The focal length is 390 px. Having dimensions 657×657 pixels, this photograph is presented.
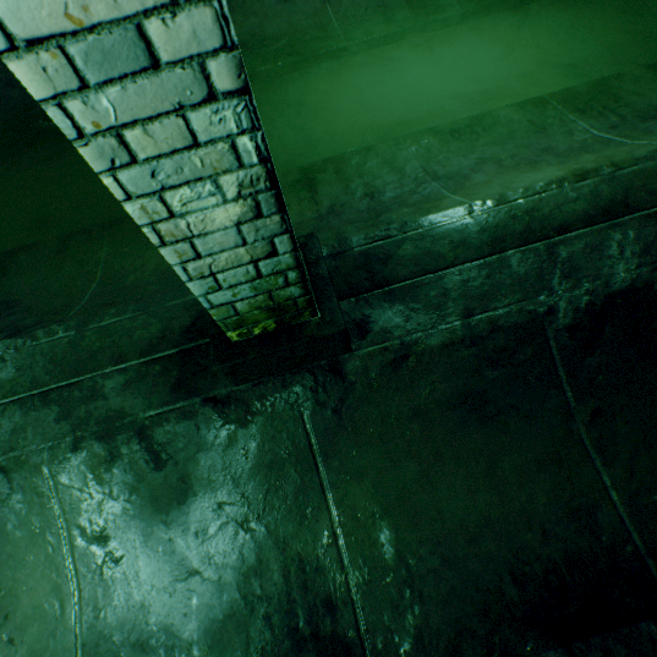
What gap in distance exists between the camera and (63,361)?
218 centimetres

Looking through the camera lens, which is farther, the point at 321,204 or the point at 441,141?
the point at 441,141

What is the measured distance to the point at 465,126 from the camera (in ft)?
10.5

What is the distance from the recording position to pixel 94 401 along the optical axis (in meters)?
2.02

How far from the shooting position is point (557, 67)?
143 inches

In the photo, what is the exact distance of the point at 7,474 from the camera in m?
1.89

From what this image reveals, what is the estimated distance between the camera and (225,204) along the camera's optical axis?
1.17m

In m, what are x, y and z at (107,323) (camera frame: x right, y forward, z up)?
(-1.26, 2.26, 0.02)

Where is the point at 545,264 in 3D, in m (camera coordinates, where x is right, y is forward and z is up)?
(1.13, 2.03, 0.33)

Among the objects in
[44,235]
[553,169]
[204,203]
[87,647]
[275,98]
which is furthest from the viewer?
[275,98]

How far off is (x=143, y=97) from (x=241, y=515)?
1.71 metres

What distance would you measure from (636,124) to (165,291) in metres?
3.46

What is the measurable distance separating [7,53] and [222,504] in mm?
1760

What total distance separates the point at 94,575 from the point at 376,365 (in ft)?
5.45

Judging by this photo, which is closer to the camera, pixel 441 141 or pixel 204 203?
pixel 204 203

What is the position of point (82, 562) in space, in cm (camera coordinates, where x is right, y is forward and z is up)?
(-116, 186, -111)

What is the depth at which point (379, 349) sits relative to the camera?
6.32ft

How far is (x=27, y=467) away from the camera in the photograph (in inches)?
74.5

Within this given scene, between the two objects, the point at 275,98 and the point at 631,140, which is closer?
the point at 631,140

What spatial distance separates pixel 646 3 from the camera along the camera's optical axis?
3.94 meters

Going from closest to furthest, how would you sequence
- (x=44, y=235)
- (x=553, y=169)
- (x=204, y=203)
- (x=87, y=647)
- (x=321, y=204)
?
(x=204, y=203) < (x=87, y=647) < (x=553, y=169) < (x=321, y=204) < (x=44, y=235)

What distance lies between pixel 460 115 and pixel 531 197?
5.44 feet

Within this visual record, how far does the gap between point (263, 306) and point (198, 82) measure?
2.87 feet
